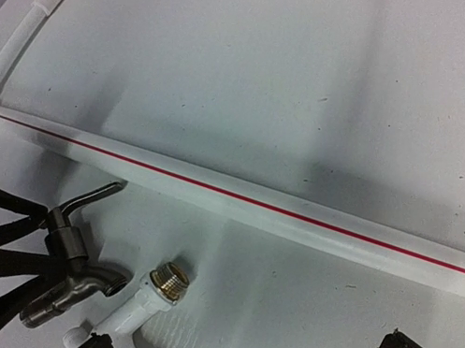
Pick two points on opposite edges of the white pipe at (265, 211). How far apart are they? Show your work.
Actual size ≈ 2.4 cm
Edges: (260, 229), (273, 189)
Apparent size = √((273 − 260)² + (229 − 189)²) = 42 px
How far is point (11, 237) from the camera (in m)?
0.212
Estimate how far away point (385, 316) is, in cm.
17.3
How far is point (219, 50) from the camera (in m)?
0.253
